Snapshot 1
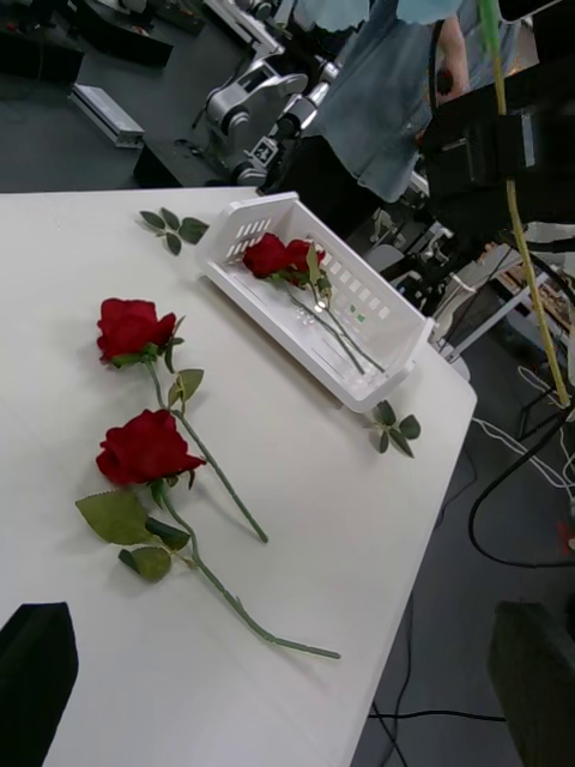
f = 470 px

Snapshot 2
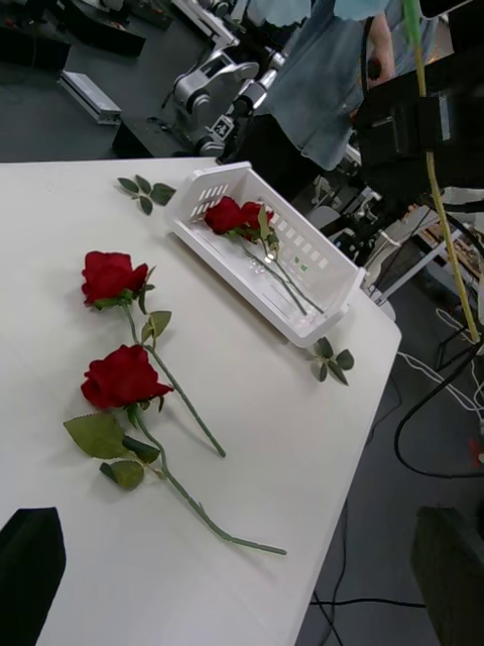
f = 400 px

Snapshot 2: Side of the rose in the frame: left.
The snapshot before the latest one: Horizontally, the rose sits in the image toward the left.
